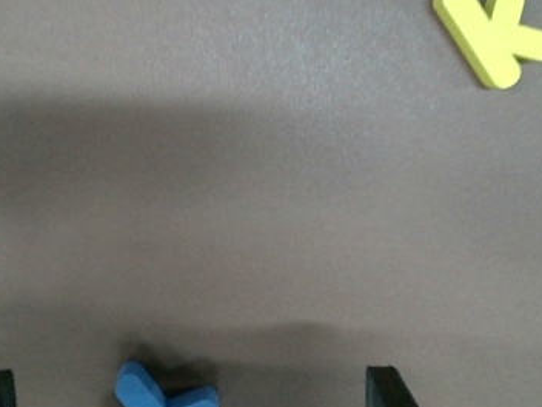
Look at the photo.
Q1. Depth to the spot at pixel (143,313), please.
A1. About 17.4 cm.

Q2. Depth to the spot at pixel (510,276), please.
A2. About 18.6 cm.

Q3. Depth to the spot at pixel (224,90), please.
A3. About 16.6 cm.

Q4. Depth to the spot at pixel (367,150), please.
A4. About 17.4 cm.

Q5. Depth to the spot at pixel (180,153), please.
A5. About 16.7 cm.

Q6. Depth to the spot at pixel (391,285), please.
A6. About 18.2 cm.

